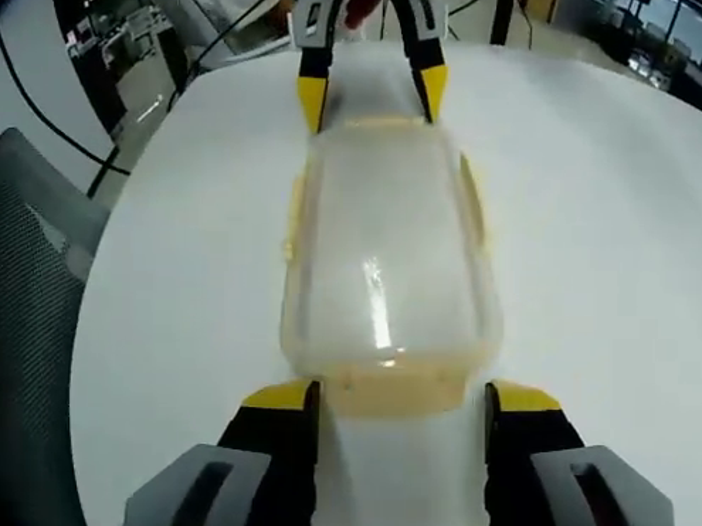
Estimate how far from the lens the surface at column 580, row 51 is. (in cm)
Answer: 207.8 centimetres
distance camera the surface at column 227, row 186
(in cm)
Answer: 21.3 centimetres
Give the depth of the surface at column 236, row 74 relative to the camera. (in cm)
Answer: 33.7 centimetres
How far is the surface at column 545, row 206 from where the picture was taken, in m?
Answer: 0.172 metres
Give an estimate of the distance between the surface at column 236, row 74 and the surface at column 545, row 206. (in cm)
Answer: 40.7 centimetres
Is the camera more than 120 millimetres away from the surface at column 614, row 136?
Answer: yes
